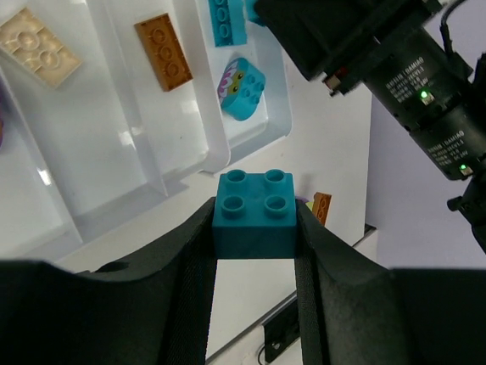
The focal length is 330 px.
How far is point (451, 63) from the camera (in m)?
0.225
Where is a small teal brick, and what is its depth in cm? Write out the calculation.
Location: (255, 204)
Edge pixels: (254, 174), (254, 258)
Span in the image = 258 - 174 = 84 px
Physical span ≈ 3.5 cm
Distance from the camera = focal length * physical span / span in the image = 330 * 3.5 / 84 = 13.8 cm
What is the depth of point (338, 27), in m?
0.225
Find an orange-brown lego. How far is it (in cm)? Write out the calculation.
Location: (155, 31)
Edge pixels: (150, 19), (177, 86)
Span in the image = sqrt((177 - 150)^2 + (86 - 19)^2) = 72 px
Physical span ≈ 6.3 cm
Distance from the camera = focal length * physical span / span in the image = 330 * 6.3 / 72 = 28.9 cm
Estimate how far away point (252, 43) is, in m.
0.399
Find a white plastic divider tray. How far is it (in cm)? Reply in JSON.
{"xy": [98, 148], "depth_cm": 28.6}
